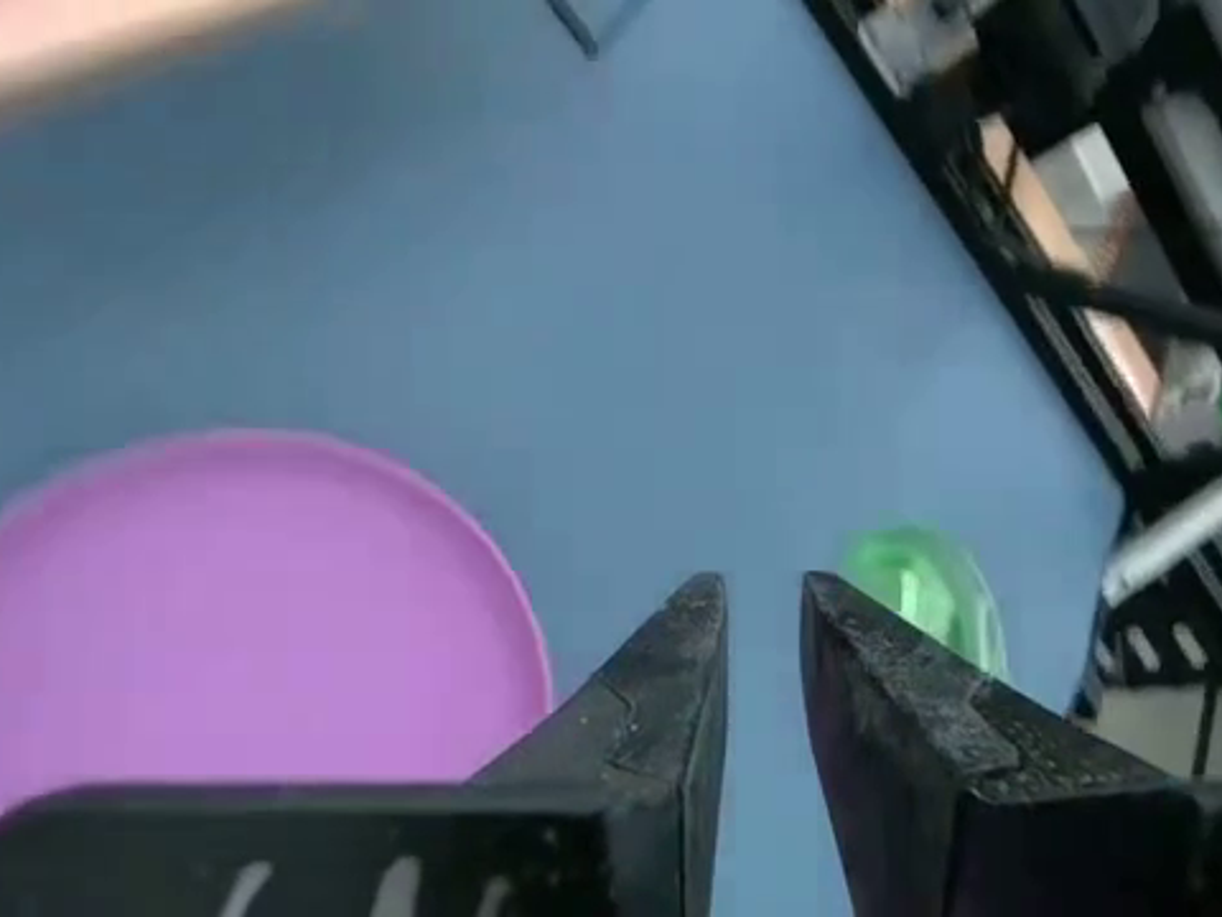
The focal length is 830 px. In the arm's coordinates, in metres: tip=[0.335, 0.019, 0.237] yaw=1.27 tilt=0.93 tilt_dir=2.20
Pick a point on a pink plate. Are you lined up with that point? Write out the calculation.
Pink plate: at (232, 612)
Going straight down, the gripper lands at: (317, 705)
Offset right in the image ~ -0.030 m
Offset up in the image ~ 0.027 m
Image right, in the arm's axes = (cos(yaw), sin(yaw)) = (cos(1.27), sin(1.27)) = (0.296, 0.955)
Image up, in the arm's axes = (-sin(yaw), cos(yaw)) = (-0.955, 0.296)
Move = offset right * image right + offset up * image up = -0.030 * (0.296, 0.955) + 0.027 * (-0.955, 0.296) = (-0.035, -0.021) m
Target = tip + move = (0.335, 0.019) + (-0.035, -0.021) = (0.300, -0.002) m
Distance to move = sqrt((-0.035)**2 + (-0.021)**2) = 0.041 m
Lined up (within 0.02 m)? 0.041 >= 0.02, so no
